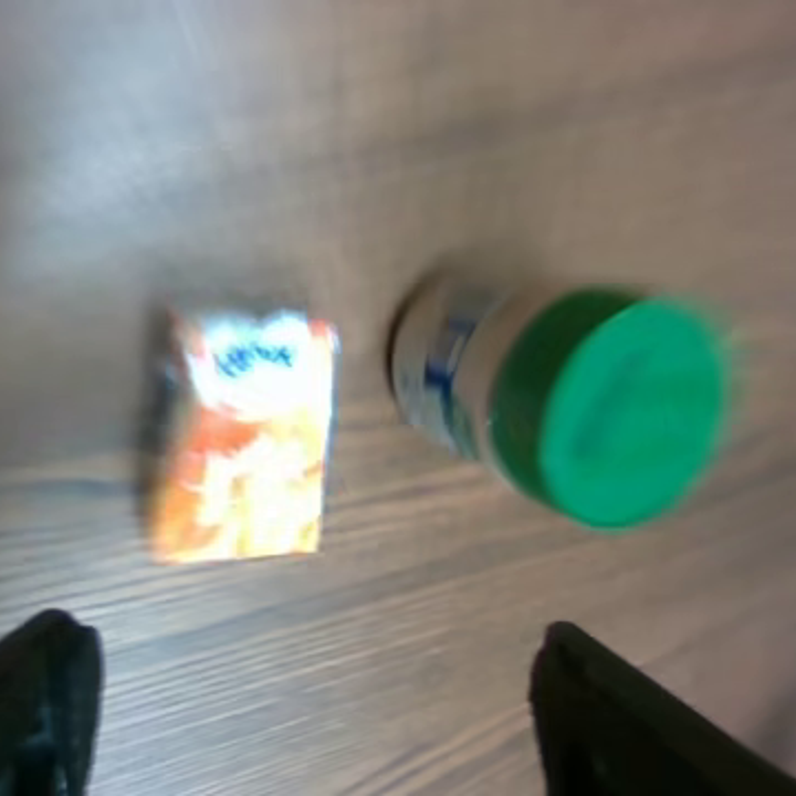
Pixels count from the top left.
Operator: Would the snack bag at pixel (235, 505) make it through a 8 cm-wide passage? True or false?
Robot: true
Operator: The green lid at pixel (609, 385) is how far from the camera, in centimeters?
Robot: 19.7 cm or so.
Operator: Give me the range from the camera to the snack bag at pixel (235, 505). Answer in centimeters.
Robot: Around 22.4 cm.
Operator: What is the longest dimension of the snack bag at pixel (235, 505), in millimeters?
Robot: I make the snack bag at pixel (235, 505) about 76 mm.
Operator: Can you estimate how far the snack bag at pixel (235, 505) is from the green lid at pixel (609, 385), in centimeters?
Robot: ~11.5 cm
